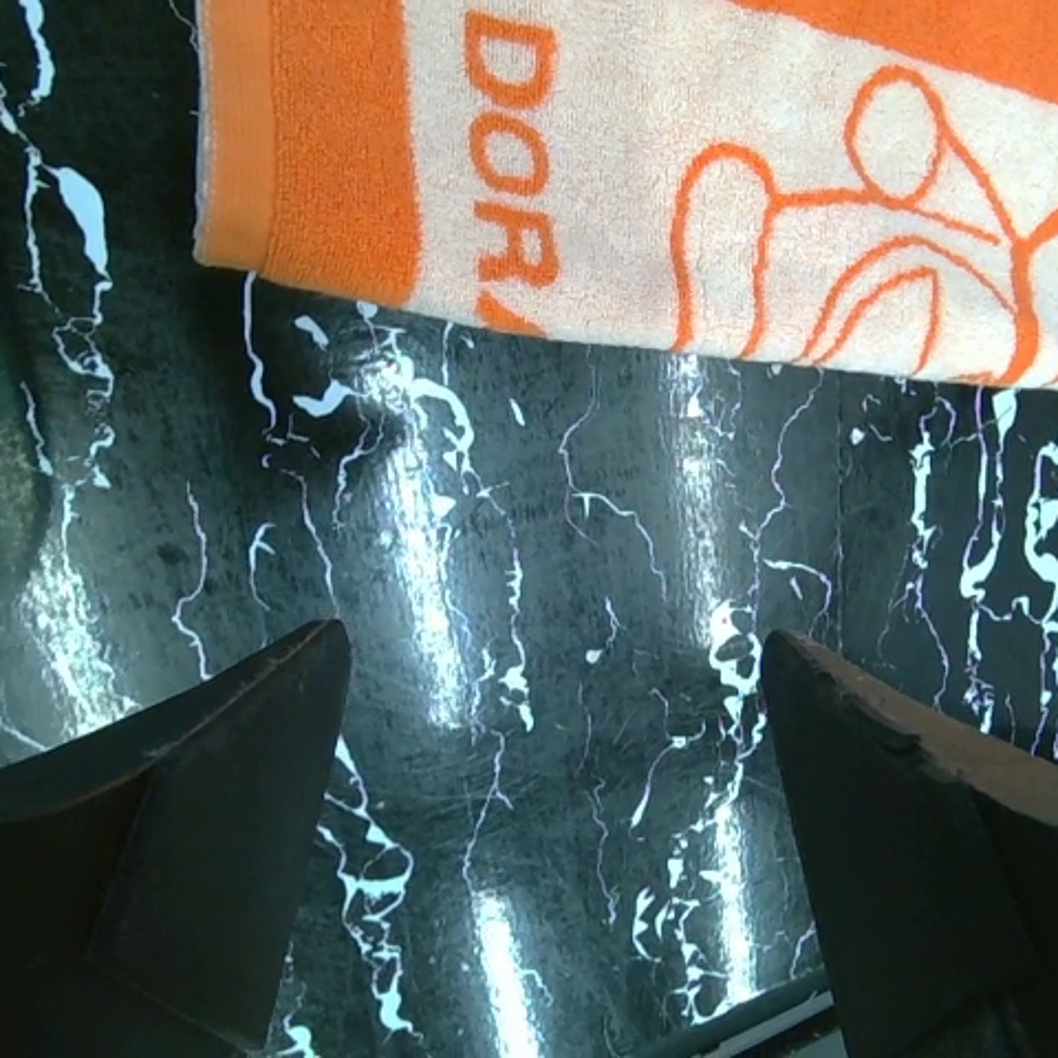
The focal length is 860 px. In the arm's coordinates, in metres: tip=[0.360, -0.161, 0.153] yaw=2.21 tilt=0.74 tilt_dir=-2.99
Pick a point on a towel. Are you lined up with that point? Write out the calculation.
Towel: pixel (995, 192)
Going straight down, the gripper lands at: (383, 505)
Error right in the picture ≈ 0.228 m
Error up in the picture ≈ 0.111 m
Picture right, in the arm's axes = (cos(yaw), sin(yaw)) = (cos(2.21), sin(2.21)) = (-0.597, 0.803)
Picture up, in the arm's axes = (-sin(yaw), cos(yaw)) = (-0.803, -0.597)
Move = error right × picture right + error up × picture up = 0.228 × (-0.597, 0.803) + 0.111 × (-0.803, -0.597) = (-0.225, 0.117) m
New position = tip + move = (0.360, -0.161) + (-0.225, 0.117) = (0.135, -0.044) m
Distance to move = √((-0.225)² + 0.117²) = 0.254 m
Lined up (within 0.02 m)? 0.254 ≥ 0.02, so no
